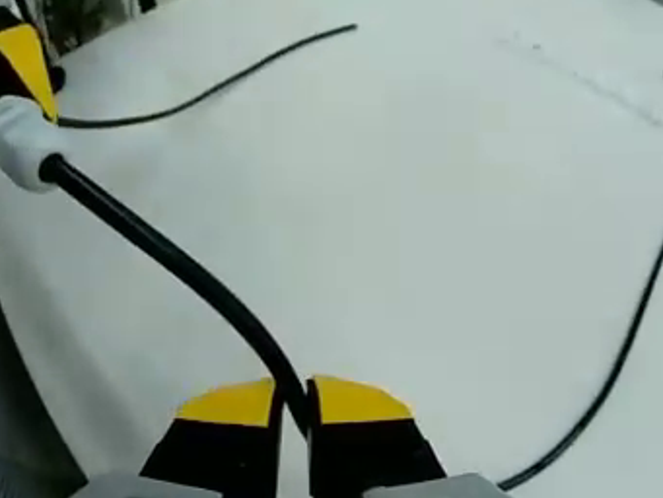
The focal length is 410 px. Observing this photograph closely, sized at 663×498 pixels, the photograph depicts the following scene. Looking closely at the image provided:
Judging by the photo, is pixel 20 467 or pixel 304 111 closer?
pixel 20 467

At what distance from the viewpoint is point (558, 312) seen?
238 mm

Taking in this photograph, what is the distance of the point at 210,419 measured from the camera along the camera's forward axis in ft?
0.27

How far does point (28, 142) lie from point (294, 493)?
0.633 feet

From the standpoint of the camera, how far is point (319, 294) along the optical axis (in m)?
0.25

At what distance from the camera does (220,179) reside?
0.31m

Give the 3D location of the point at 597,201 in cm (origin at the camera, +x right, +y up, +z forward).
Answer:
(22.1, 2.9, 28.7)

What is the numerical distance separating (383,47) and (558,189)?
252mm

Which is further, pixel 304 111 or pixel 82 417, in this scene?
pixel 304 111

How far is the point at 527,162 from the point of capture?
0.31 metres

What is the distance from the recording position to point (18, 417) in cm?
19.8

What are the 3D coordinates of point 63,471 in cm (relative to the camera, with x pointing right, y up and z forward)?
(-15.9, -15.1, 19.2)

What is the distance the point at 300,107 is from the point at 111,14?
2406 mm

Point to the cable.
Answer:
[174,261]

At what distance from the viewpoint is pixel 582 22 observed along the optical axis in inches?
19.11

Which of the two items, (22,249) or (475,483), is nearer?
(475,483)

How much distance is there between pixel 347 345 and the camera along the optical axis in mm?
233

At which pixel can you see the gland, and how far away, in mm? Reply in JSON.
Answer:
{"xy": [18, 137], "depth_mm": 81}

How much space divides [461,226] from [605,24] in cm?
54.2
